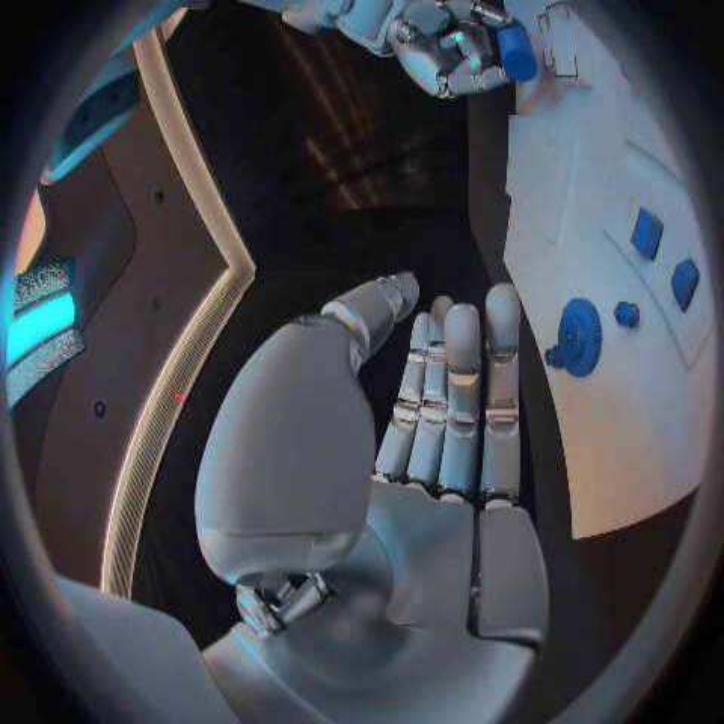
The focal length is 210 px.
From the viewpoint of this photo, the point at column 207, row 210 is 116.2 centimeters away.
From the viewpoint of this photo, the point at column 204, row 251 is 120.3 centimeters away.
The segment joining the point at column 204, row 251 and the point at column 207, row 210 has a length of 27.5 centimeters.
